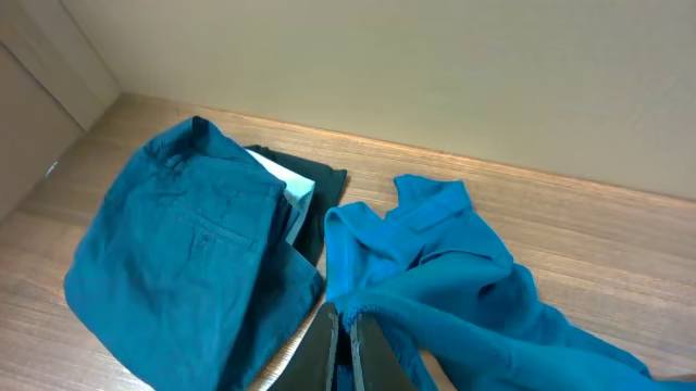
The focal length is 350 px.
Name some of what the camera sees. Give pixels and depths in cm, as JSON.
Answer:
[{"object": "wall", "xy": [436, 75], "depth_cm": 45.3}]

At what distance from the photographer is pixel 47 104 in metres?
0.567

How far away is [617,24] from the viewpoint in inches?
13.46

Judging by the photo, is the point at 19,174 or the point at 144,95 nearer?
the point at 19,174

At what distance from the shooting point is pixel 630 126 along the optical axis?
43.5cm

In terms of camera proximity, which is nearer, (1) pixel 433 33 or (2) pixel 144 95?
(1) pixel 433 33

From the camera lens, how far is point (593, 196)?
1.700ft

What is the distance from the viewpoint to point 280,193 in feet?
1.433

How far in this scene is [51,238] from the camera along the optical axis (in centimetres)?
51.6

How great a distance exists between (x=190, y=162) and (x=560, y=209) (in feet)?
1.767

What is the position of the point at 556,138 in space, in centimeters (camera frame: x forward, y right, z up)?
(48.3, 28.7, 7.9)

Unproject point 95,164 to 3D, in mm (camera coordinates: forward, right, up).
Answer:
(593, -430, 53)

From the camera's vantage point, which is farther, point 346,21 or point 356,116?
point 356,116

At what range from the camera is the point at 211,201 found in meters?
0.460

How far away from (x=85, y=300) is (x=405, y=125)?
472 millimetres

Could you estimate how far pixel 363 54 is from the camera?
1.508ft

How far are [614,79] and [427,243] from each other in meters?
0.279

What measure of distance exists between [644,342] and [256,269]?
18.03 inches
